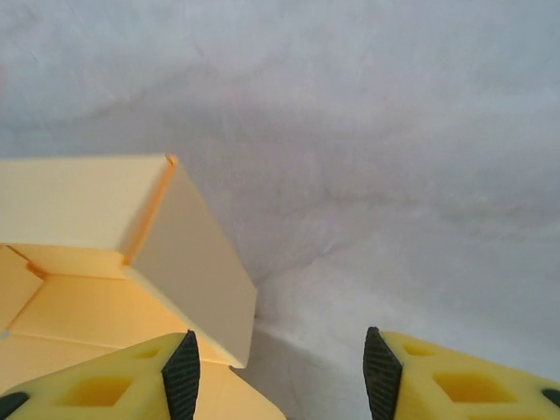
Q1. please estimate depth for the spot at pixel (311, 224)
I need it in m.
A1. 0.223 m

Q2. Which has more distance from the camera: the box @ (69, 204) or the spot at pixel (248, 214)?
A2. the spot at pixel (248, 214)

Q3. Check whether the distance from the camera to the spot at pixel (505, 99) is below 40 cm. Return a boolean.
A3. true

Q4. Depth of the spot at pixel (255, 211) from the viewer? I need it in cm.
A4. 23.4 cm

